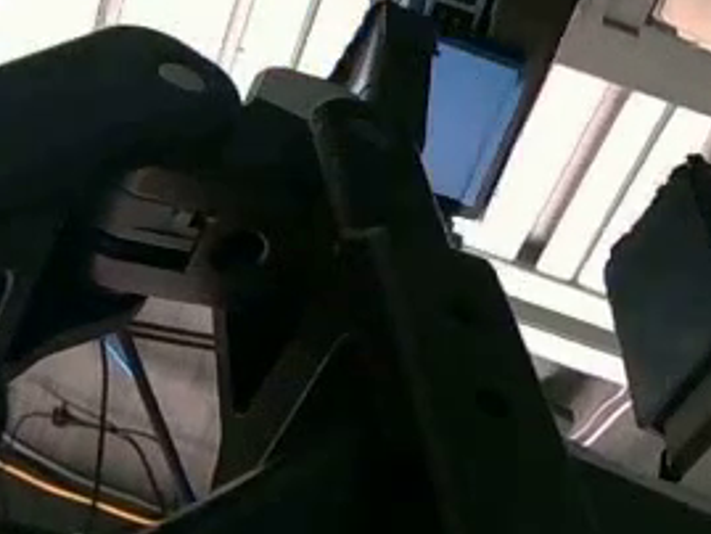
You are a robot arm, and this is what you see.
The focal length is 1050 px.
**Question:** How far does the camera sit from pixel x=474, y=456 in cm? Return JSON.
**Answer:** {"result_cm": 7.6}

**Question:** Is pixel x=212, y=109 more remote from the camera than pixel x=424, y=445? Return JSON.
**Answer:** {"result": true}

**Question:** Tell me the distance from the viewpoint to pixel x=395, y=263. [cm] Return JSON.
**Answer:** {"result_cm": 9.1}

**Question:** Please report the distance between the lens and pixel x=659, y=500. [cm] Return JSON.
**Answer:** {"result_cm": 8.9}

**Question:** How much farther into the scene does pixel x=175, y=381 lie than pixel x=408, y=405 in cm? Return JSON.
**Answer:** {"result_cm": 146.7}

